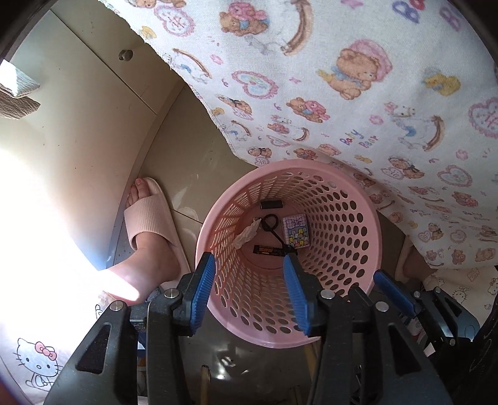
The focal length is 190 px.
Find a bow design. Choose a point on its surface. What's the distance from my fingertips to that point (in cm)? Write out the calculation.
Where the fingertips would meet: at (247, 257), depth ≈ 13.1 cm
Bow design: at (294, 221), depth ≈ 39.8 cm
Forward = object depth − fingertip depth = 39.8 − 13.1 = 26.7 cm
Right of the fingertips ≈ 10.1 cm
Down from the fingertips ≈ -0.5 cm
Straight-line distance = √(forward² + right² + down²) = √(26.7² + 10.1² + (-0.5)²) = 28.6 cm
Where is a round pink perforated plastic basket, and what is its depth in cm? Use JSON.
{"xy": [342, 237], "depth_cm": 29.5}
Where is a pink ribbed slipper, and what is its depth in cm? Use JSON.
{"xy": [149, 224], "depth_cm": 34.2}
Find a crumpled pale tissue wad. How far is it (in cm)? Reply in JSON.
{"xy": [247, 234], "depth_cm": 40.1}
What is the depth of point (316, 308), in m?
0.070
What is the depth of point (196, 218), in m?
0.415
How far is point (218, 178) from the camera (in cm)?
40.7
